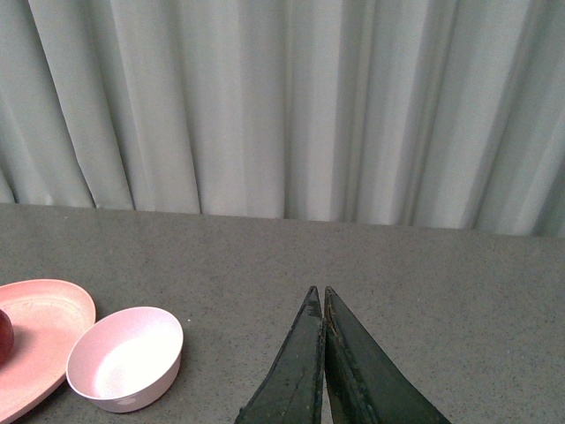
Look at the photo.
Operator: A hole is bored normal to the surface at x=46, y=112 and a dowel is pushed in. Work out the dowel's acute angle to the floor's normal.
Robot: 86 degrees
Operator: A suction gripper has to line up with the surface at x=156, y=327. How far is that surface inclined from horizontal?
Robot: 66 degrees
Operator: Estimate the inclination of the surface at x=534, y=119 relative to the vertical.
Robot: 4 degrees
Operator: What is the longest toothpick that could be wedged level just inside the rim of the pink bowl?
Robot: 4.6 inches
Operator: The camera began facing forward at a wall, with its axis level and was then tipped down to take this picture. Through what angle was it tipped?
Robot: 30 degrees
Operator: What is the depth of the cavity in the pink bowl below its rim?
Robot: 1.7 inches
